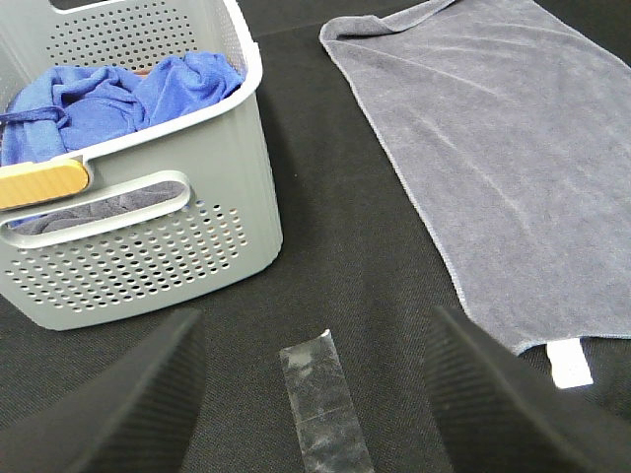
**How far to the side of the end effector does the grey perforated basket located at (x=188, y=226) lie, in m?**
left 0.089 metres

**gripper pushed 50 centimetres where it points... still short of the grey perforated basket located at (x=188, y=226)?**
no

